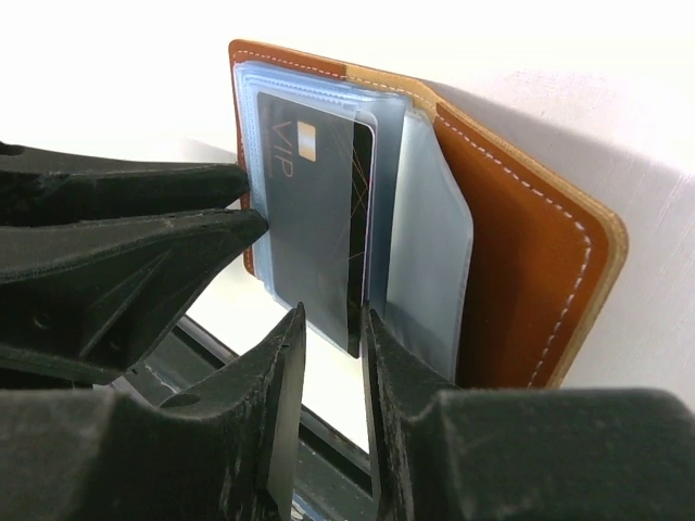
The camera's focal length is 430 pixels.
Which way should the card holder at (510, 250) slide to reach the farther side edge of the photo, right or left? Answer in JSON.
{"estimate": "left"}
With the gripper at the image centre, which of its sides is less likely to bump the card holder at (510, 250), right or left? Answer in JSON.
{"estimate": "left"}
